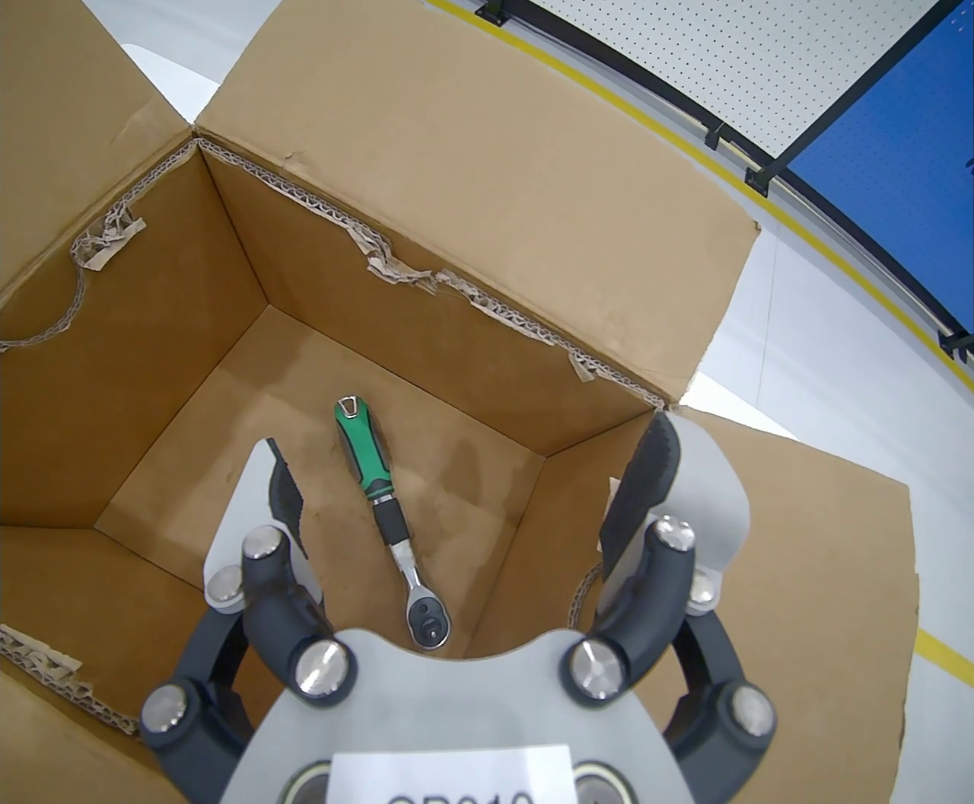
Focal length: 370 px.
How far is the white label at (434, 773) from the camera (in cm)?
4.9
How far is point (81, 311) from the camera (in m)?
0.170
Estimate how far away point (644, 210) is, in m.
0.195
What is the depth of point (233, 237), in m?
0.240
